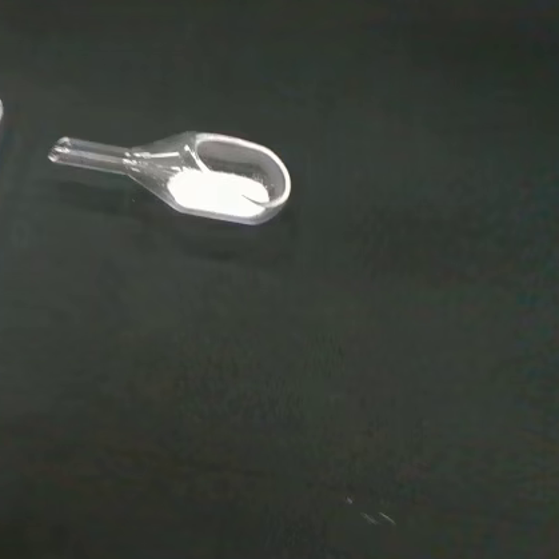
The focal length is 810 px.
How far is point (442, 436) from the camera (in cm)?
31.7
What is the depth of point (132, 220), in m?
0.361
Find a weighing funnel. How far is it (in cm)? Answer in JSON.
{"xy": [207, 179], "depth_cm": 36.5}
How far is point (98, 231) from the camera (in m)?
0.357
